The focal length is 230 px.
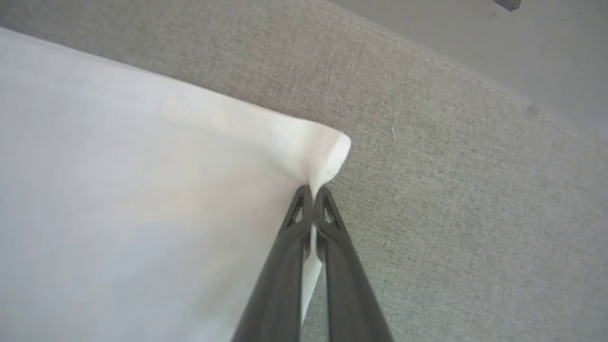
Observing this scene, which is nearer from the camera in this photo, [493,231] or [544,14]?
[493,231]

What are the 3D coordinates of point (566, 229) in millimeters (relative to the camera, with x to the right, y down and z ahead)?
(151, 34, 127)

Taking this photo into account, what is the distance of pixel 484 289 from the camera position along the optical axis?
0.382 feet

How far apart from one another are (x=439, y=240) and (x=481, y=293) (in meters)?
0.038

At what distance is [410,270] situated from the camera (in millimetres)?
112

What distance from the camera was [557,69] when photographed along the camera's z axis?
0.480 metres

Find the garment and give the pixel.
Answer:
(327, 152)

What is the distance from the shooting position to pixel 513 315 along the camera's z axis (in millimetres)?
116

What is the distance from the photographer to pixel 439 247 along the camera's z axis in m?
0.114

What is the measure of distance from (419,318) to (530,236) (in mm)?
77

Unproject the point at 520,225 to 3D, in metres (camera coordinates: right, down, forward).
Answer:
(0.117, 0.030, 0.123)

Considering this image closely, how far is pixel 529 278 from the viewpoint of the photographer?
120mm

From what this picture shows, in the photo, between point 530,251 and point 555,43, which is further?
point 555,43

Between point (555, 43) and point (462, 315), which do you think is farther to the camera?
point (555, 43)

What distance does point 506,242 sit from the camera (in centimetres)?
12.0

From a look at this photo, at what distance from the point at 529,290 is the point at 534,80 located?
0.576 metres

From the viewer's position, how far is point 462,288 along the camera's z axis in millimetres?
115
